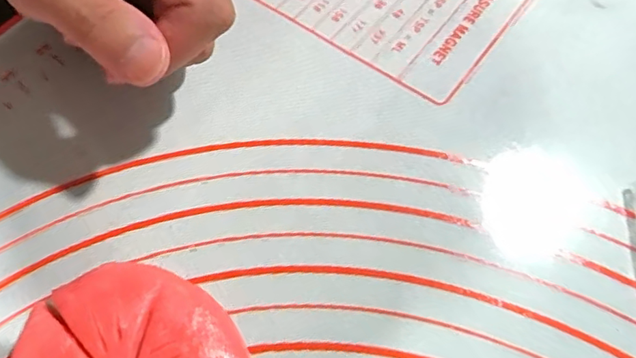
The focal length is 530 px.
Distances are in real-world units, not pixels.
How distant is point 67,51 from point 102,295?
0.372 feet

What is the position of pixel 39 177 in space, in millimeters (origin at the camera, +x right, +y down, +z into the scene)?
(-106, 0, 186)

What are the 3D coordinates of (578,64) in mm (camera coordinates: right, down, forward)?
(100, -47, 237)

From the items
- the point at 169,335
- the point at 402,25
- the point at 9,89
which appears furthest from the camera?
the point at 402,25

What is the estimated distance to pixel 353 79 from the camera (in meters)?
0.220

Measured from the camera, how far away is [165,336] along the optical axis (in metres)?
0.157

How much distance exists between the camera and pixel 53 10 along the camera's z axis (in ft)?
0.497

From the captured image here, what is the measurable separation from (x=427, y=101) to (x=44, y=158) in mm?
150

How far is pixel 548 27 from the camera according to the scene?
0.245 m

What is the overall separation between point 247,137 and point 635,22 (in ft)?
0.537

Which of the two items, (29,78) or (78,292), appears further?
(29,78)

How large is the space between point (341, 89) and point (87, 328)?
12.9 centimetres

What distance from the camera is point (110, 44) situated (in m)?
0.150

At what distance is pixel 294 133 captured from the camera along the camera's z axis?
208mm

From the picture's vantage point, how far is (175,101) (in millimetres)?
207

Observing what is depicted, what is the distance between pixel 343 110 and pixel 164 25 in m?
0.082

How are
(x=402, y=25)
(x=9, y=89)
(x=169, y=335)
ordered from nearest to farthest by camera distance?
(x=169, y=335) → (x=9, y=89) → (x=402, y=25)

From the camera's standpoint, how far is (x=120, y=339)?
154mm

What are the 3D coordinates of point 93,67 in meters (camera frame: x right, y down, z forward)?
(-0.095, -0.047, 0.209)

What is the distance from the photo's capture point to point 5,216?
178mm

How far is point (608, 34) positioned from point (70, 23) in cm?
21.1

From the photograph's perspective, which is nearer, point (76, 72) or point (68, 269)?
point (68, 269)
